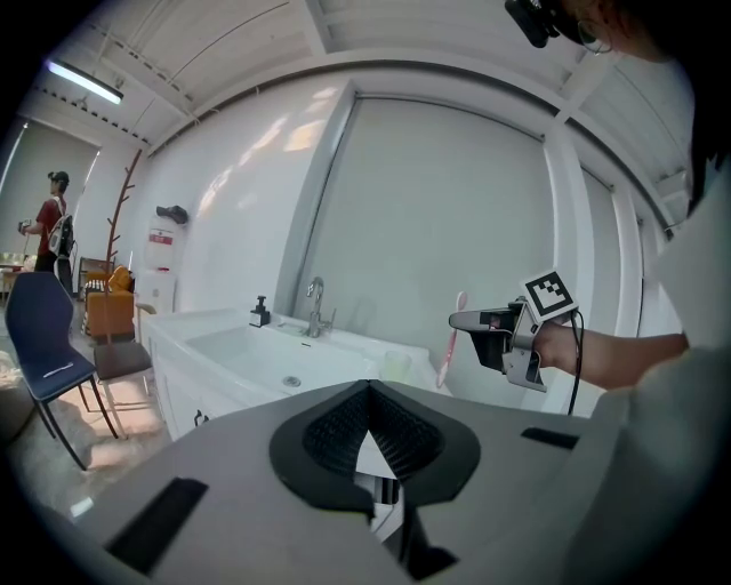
[INFO] sensor-to-point (396, 218) distance: 895mm
[INFO] estimated 3D distance, point (432, 328) to point (447, 334): 88mm
[INFO] point (271, 171) camera distance: 834mm
